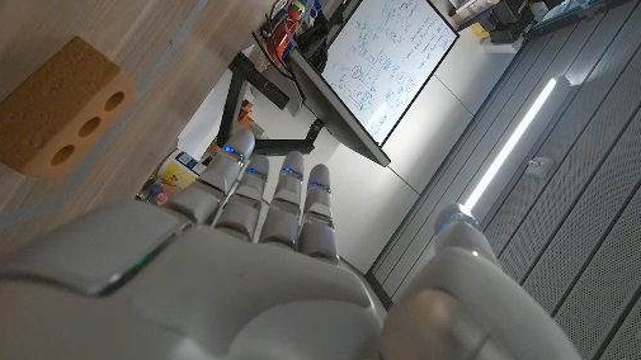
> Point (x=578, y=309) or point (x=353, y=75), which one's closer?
Point (x=578, y=309).
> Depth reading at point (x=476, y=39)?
2.42 m.
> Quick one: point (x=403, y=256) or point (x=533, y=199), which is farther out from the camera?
Point (x=403, y=256).
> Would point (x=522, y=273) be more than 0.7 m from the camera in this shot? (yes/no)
Yes.
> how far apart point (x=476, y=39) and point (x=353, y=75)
1.26 m.
